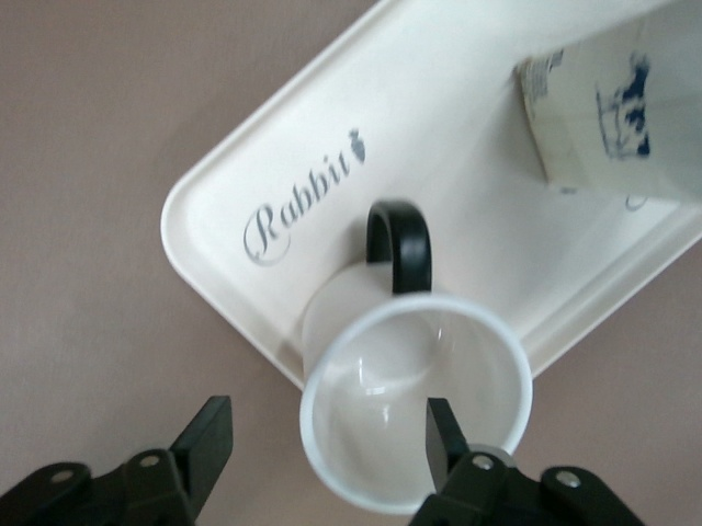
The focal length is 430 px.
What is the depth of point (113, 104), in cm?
20.3
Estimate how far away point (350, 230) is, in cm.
23.2
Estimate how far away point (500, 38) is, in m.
0.221
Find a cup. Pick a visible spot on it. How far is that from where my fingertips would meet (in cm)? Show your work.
Where the fingertips would meet: at (327, 428), depth: about 16.4 cm
Cup: at (388, 344), depth: about 25.1 cm
Forward = object depth - fingertip depth = 25.1 - 16.4 = 8.7 cm
Right of the fingertips: about 3.1 cm
Down from the fingertips: about -1.7 cm
Distance = sqrt(forward^2 + right^2 + down^2) = sqrt(8.7^2 + 3.1^2 + (-1.7)^2) = 9.4 cm
